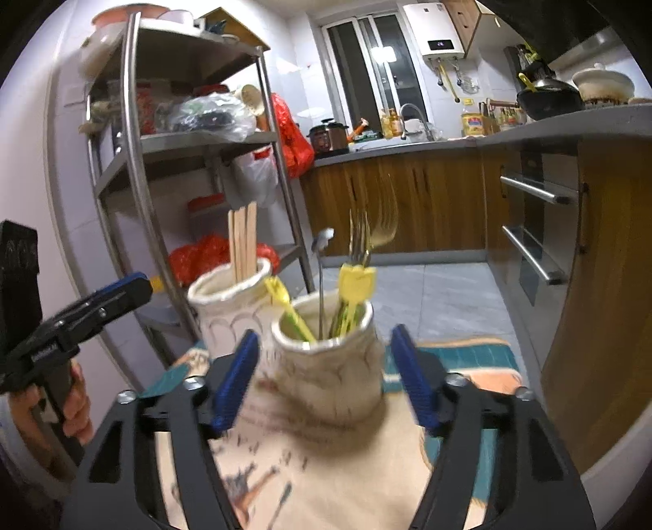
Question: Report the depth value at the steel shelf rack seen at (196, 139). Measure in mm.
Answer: 473

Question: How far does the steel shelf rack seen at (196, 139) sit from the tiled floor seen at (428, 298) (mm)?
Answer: 1216

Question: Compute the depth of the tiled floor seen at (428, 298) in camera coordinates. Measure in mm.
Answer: 1230

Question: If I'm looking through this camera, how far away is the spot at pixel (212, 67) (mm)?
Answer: 642

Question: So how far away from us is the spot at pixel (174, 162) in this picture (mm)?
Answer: 758

